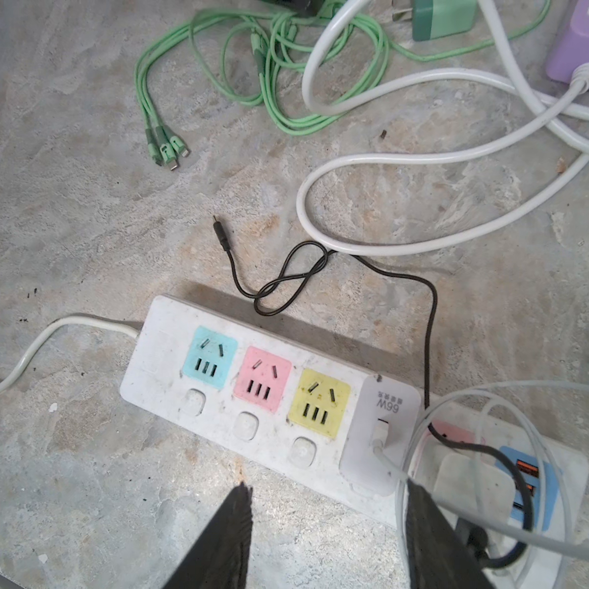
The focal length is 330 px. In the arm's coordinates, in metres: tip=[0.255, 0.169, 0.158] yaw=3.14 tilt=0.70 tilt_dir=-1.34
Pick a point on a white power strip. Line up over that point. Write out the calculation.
White power strip: pixel (158, 367)
Going straight down, the gripper lands at: (350, 459)
Offset right in the picture ~ -0.144 m
Offset up in the picture ~ 0.047 m
Picture right, in the arm's axes = (cos(yaw), sin(yaw)) = (cos(3.14), sin(3.14)) = (-1.000, 0.002)
Picture up, in the arm's axes = (-sin(yaw), cos(yaw)) = (-0.002, -1.000)
Move = offset right * picture right + offset up * picture up = -0.144 * (-1.000, 0.002) + 0.047 * (-0.002, -1.000) = (0.144, -0.047) m
New position = tip + move = (0.255, 0.169) + (0.144, -0.047) = (0.399, 0.122) m
Distance to move = sqrt(0.144**2 + (-0.047)**2) = 0.151 m
Lined up already (within 0.02 m)? 0.151 >= 0.02, so no
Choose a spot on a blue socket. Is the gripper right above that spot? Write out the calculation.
Blue socket: pixel (209, 360)
Going straight down, the gripper lands at: (350, 459)
Offset right in the picture ~ -0.104 m
Offset up in the picture ~ 0.051 m
Picture right, in the arm's axes = (cos(yaw), sin(yaw)) = (cos(3.14), sin(3.14)) = (-1.000, 0.002)
Picture up, in the arm's axes = (-sin(yaw), cos(yaw)) = (-0.002, -1.000)
Move = offset right * picture right + offset up * picture up = -0.104 * (-1.000, 0.002) + 0.051 * (-0.002, -1.000) = (0.104, -0.051) m
New position = tip + move = (0.255, 0.169) + (0.104, -0.051) = (0.359, 0.118) m
Distance to move = sqrt(0.104**2 + (-0.051)**2) = 0.116 m
Lined up (within 0.02 m)? 0.116 >= 0.02, so no
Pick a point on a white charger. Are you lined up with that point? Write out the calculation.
White charger: pixel (382, 423)
Going straight down, the gripper lands at: (350, 459)
Offset right in the picture ~ 0.016 m
Offset up in the picture ~ 0.016 m
Picture right, in the arm's axes = (cos(yaw), sin(yaw)) = (cos(3.14), sin(3.14)) = (-1.000, 0.002)
Picture up, in the arm's axes = (-sin(yaw), cos(yaw)) = (-0.002, -1.000)
Move = offset right * picture right + offset up * picture up = 0.016 * (-1.000, 0.002) + 0.016 * (-0.002, -1.000) = (-0.016, -0.016) m
New position = tip + move = (0.255, 0.169) + (-0.016, -0.016) = (0.239, 0.153) m
Distance to move = sqrt((-0.016)**2 + (-0.016)**2) = 0.023 m
Lined up (within 0.02 m)? 0.023 >= 0.02, so no
